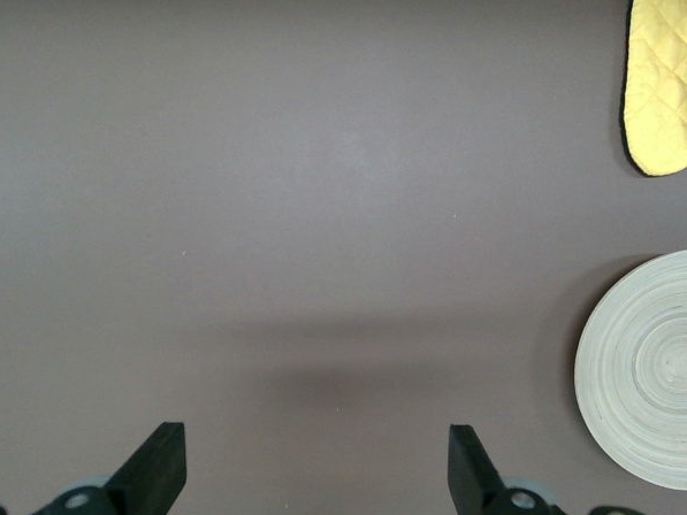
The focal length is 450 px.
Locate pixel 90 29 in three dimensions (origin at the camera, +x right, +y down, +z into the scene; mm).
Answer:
(-310, -280, 548)

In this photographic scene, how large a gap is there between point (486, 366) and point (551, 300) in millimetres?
116

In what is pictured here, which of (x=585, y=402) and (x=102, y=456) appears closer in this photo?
(x=585, y=402)

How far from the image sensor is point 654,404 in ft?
1.79

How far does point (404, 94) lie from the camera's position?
54.3 cm

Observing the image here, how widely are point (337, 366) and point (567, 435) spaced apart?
312 millimetres

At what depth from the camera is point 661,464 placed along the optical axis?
546 mm

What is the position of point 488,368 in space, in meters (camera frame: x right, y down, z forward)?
(0.185, 0.141, 0.563)

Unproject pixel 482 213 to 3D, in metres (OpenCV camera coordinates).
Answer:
(0.172, -0.055, 0.550)

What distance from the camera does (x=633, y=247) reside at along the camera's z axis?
548 mm

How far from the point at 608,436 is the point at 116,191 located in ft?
2.25

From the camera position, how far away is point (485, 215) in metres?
0.55

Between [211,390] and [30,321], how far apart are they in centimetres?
25.2

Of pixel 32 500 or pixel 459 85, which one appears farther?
pixel 32 500

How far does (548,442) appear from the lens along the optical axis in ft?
1.86

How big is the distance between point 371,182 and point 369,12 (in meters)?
0.20

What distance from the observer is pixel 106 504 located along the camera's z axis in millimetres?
103

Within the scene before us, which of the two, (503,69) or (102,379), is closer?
(503,69)

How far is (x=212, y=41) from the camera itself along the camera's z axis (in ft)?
1.79

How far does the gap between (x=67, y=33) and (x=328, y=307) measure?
465 mm

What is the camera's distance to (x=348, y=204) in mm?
553
